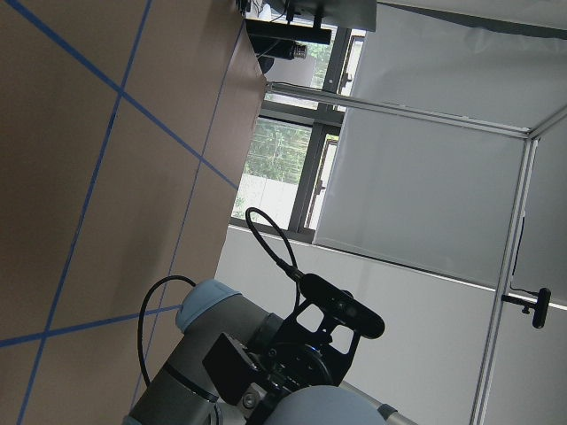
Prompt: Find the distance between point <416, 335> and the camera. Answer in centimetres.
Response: 240.3

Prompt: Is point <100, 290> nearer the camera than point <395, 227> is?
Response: Yes.

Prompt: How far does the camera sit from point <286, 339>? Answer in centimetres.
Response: 38.7

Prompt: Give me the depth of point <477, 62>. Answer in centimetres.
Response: 274.2

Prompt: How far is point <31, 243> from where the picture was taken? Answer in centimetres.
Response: 55.2

